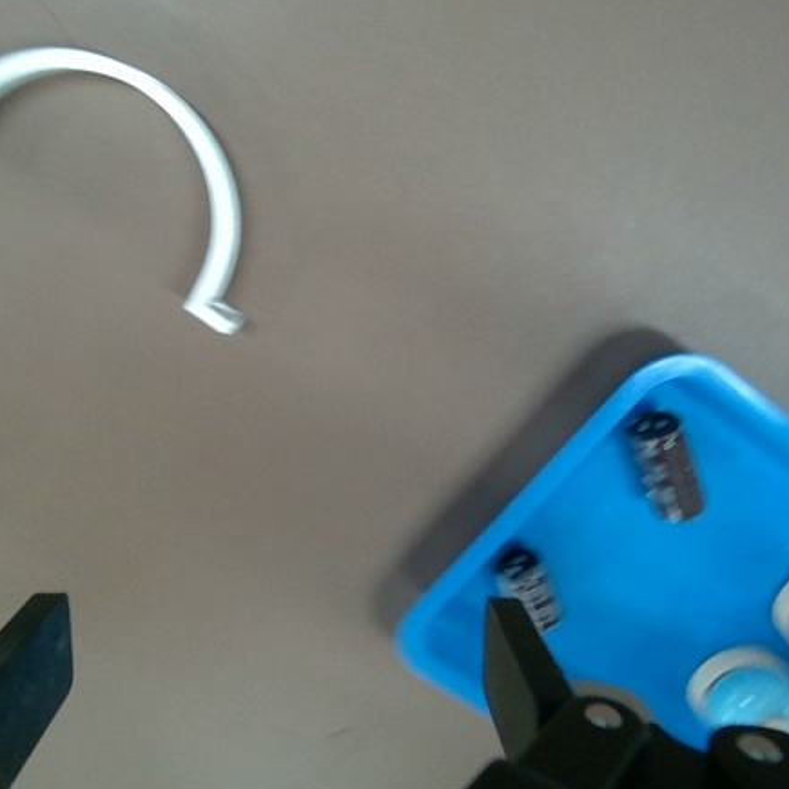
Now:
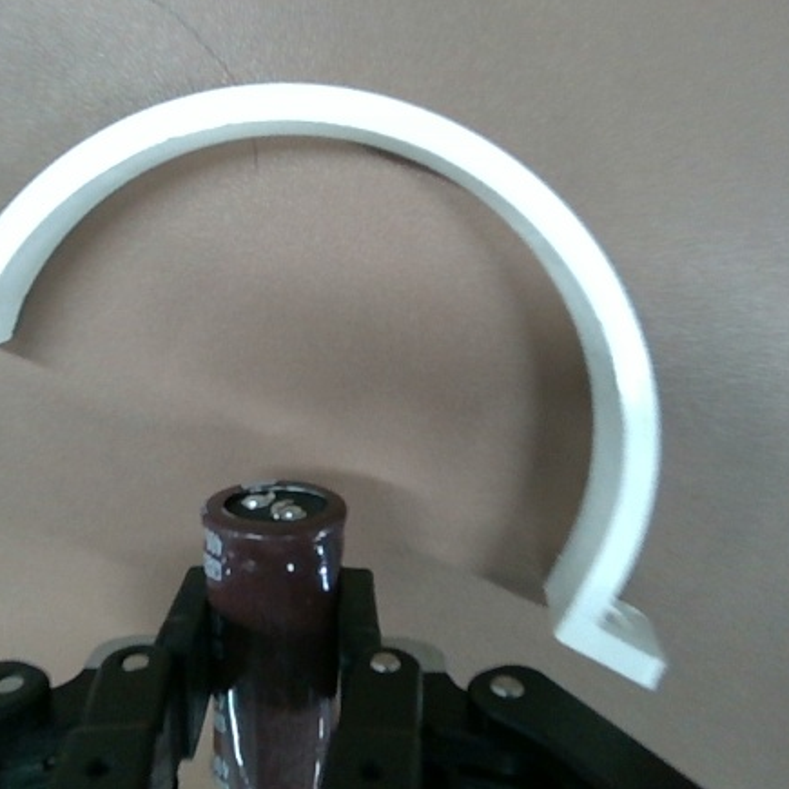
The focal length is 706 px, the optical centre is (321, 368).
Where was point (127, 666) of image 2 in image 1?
on the gripper
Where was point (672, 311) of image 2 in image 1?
[257, 179]
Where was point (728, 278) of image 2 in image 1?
[282, 168]
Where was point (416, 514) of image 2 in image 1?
[140, 258]
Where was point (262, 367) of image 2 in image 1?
[74, 178]
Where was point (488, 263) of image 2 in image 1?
[178, 145]
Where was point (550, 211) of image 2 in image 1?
[187, 125]
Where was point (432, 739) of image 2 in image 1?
on the gripper
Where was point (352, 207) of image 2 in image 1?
[119, 110]
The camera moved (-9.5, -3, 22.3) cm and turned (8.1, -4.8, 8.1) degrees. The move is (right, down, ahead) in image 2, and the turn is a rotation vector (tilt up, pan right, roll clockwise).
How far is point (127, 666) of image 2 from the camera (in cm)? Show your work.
In image 1: it moves with the camera, so can't triangulate
Depth by eye ≈ 11.8 cm
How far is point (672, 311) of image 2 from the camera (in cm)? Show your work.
In image 1: (257, 179)
Lens distortion: small
With the camera's turn undone = (257, 179) rotated by (-8.1, 4.8, -8.1) degrees = (299, 290)
Shift in x = 299 − 672 = -373 px
Pixels from centre = 299 − 321 = -22 px
Depth = (focal length × move right − pixels from centre × move ahead) ÷ shift = (706 × (-9.5) − (-22) × 22.3) ÷ (-373) = (-6707 − (-490.6)) ÷ (-373) = -6216.4 ÷ (-373) = 16.7 cm
